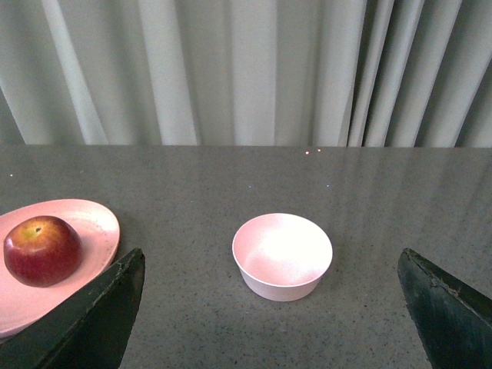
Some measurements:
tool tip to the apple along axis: 196 millimeters
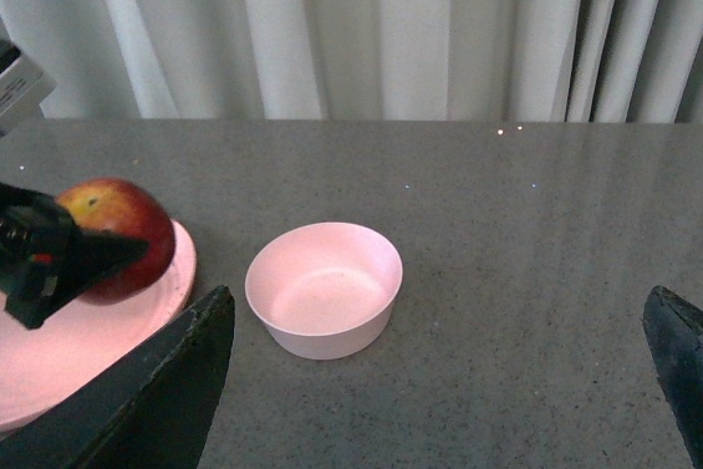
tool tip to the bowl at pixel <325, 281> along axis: 262 millimeters
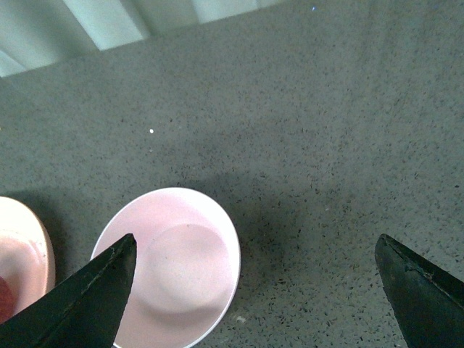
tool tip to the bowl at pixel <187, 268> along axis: 99 millimeters
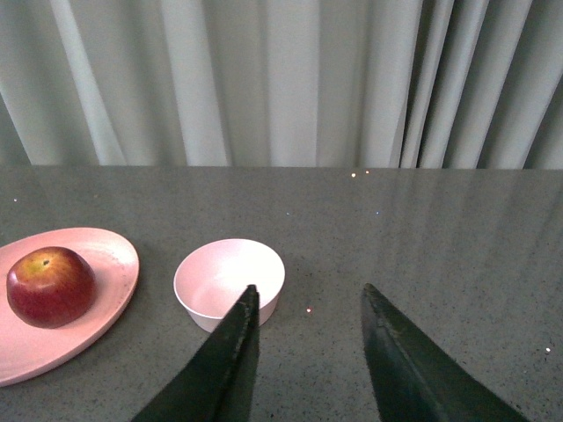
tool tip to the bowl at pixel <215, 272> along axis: 267 millimeters
